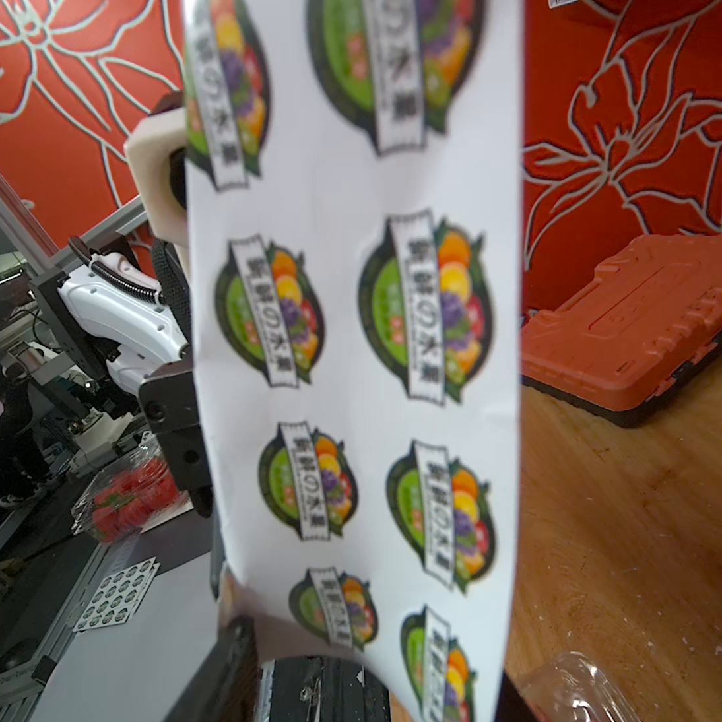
Which horizontal and vertical shift centers the end effector on the white paper sticker sheet near x=347, y=412? Answer: Go 0.0 inches to the left and 2.0 inches up.
How far back from the lens is the white paper sticker sheet near x=347, y=412? Answer: The white paper sticker sheet near x=347, y=412 sits about 3.0 inches away.
